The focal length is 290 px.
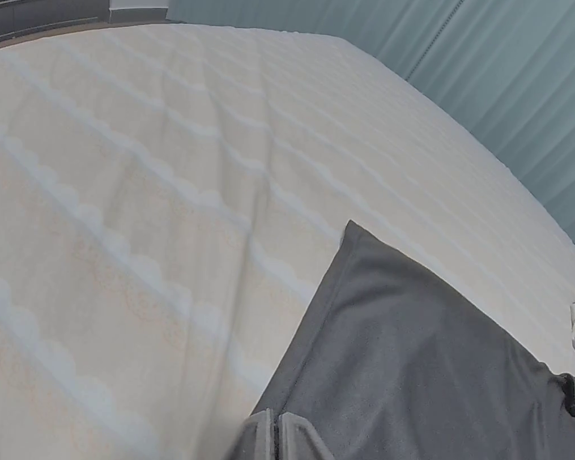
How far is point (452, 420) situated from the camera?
0.618 ft

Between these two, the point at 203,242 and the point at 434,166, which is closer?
the point at 203,242

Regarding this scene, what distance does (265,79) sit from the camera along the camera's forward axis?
46.3 centimetres

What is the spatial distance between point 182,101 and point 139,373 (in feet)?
0.977

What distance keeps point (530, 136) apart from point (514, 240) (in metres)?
1.063

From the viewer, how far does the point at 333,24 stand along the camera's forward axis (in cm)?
138.9

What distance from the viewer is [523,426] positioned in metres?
0.215

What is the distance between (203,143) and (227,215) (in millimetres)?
96

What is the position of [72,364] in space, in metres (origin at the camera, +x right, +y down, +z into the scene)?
(-0.115, 0.069, 0.123)

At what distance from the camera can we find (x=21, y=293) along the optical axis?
0.130m

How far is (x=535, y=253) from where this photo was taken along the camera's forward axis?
1.874ft

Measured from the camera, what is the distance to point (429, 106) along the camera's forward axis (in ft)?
3.223

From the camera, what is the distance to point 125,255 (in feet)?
0.581

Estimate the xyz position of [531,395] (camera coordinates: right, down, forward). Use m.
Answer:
(0.289, 0.181, 0.249)

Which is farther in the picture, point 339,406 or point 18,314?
point 339,406

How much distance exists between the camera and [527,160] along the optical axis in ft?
4.037

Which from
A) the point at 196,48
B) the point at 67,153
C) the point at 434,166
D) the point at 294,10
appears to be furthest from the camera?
the point at 294,10

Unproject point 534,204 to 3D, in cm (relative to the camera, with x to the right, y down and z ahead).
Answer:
(94.2, -12.4, 93.8)

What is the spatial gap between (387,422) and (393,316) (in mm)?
89

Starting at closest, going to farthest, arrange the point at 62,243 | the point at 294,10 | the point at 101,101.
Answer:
1. the point at 62,243
2. the point at 101,101
3. the point at 294,10

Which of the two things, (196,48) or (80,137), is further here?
(196,48)

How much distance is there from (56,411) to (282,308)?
0.506 feet

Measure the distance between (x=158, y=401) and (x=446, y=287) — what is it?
29.1 centimetres
